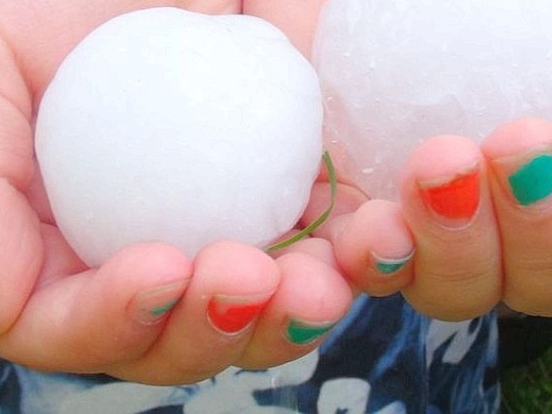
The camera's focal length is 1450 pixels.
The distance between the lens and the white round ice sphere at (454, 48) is 23.8 cm.
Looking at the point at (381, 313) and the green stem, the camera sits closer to the green stem.
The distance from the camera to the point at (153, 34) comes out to 23.6 cm.
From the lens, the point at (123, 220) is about 22.5 cm away.
